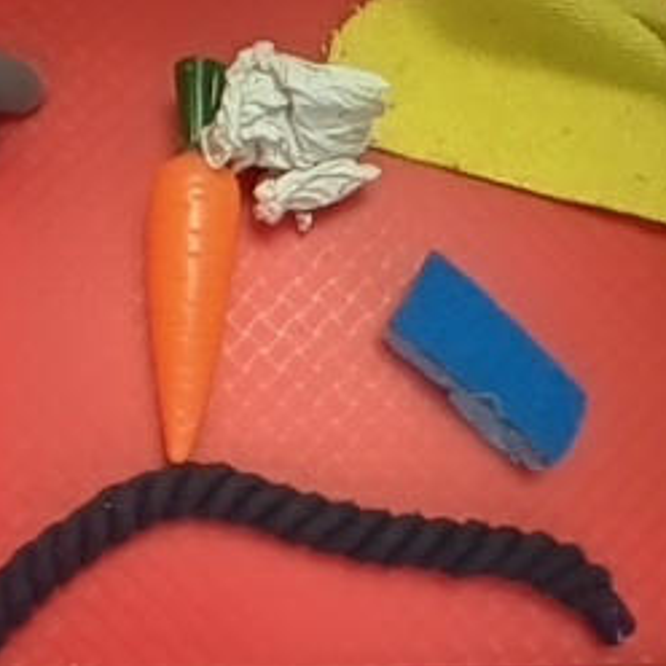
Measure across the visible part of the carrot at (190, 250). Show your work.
Actual span ≈ 12.5 cm
Endpoints: (173, 460), (206, 61)
Apparent span = sqrt((206 - 173)^2 + (460 - 61)^2) = 400 px
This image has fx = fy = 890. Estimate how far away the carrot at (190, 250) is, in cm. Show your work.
Depth = focal length * actual span / apparent span = 890 * 12.5 / 400 = 27.8 cm
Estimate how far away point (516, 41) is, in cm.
29.5
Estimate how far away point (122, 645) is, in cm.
28.0
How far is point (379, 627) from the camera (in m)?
0.28
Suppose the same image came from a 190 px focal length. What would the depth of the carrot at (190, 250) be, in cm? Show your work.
Depth = focal length * actual span / apparent span = 190 * 12.5 / 400 = 5.9 cm
